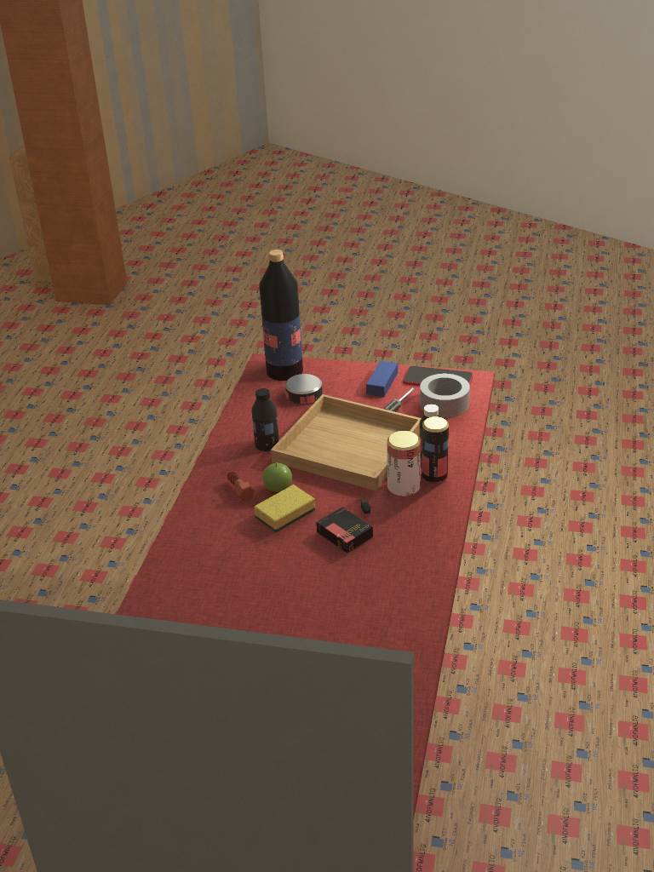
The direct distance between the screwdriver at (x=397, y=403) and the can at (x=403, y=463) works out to 0.33 m.
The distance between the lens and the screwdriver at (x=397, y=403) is 2.54 m.
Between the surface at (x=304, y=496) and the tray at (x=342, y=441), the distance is 0.24 m.
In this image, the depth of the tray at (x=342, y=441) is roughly 2.46 m.
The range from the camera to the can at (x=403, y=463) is 2.24 m.
